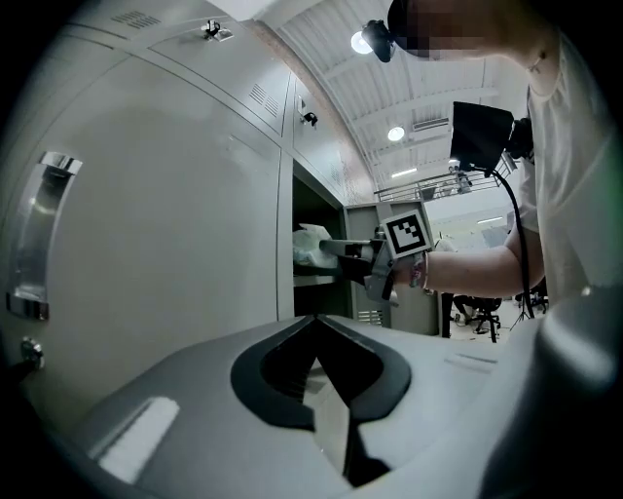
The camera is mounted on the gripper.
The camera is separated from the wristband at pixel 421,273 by nineteen centimetres.
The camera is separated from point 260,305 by fifteen centimetres.
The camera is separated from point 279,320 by seventeen centimetres.
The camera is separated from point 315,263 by twenty-nine centimetres.
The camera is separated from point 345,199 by forty-seven centimetres.
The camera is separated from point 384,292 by twenty-three centimetres.
